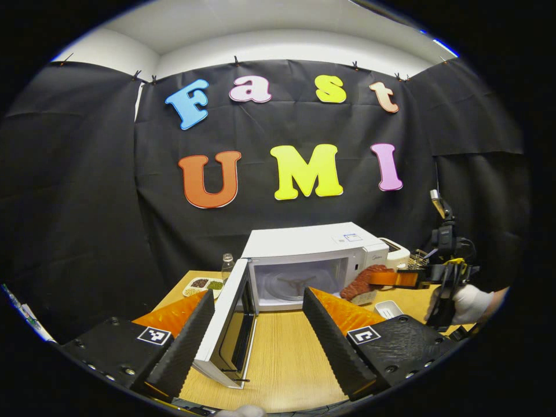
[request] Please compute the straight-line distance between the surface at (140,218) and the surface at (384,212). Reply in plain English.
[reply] The distance is about 127.2 cm.
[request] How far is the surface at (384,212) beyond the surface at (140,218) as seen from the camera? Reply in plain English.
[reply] Close to 16.7 cm.
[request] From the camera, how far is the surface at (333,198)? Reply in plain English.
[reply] It's 87.3 cm away.
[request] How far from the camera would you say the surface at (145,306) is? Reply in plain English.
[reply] That's 65.4 cm.
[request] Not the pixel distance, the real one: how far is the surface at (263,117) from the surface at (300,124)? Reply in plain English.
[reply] It comes to 18.6 cm.
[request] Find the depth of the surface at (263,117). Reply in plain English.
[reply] 81.4 cm.
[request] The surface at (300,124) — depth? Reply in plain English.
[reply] Estimated at 83.9 cm.
